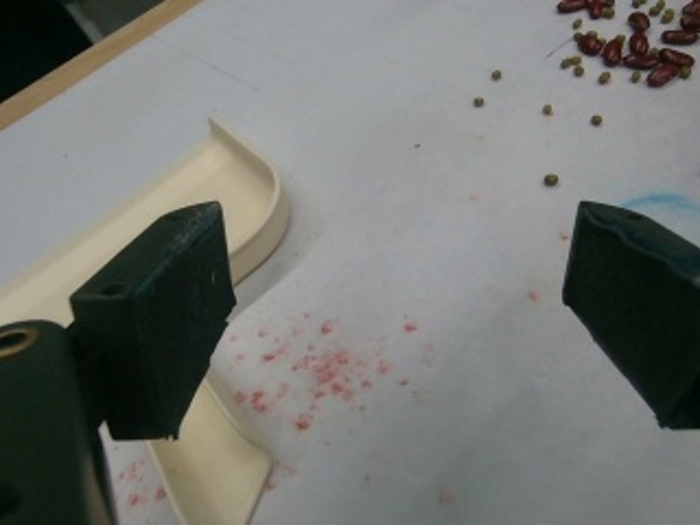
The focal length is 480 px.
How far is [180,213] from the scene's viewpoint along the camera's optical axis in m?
0.103

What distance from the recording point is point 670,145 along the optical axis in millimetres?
189

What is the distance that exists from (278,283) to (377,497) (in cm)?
9.4

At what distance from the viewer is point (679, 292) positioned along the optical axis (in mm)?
75

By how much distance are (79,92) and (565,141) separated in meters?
0.338

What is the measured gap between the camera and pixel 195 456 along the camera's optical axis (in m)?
0.168

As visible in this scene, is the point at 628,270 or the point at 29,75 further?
the point at 29,75

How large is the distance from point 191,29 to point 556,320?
1.143ft

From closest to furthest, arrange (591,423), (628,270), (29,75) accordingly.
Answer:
(628,270), (591,423), (29,75)

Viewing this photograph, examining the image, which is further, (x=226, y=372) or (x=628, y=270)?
(x=226, y=372)

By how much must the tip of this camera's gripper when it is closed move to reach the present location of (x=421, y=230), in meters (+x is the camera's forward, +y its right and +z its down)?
(0.092, 0.020, -0.009)

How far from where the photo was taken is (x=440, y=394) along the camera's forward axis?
0.519ft

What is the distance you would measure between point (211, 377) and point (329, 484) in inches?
2.43

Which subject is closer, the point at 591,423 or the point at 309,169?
the point at 591,423

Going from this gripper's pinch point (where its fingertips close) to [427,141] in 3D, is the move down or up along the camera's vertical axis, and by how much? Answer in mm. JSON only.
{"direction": "up", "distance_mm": 55}

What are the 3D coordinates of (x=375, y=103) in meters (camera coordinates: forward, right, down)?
(0.257, 0.014, -0.086)

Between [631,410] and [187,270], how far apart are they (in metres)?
0.133

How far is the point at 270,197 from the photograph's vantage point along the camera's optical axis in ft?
0.747

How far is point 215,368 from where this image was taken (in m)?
0.188

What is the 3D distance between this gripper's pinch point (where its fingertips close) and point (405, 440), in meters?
0.078

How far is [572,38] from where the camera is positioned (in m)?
0.244

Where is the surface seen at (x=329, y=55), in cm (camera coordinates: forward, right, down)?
(29.7, -1.3, -12.9)

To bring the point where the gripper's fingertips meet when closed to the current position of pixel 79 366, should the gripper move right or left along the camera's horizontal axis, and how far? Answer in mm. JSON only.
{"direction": "left", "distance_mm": 50}

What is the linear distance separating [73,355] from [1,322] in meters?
0.204

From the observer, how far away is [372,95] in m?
0.262

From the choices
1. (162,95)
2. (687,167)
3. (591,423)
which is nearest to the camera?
(591,423)

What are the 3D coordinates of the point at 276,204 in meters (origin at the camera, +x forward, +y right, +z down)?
(0.205, -0.031, -0.025)
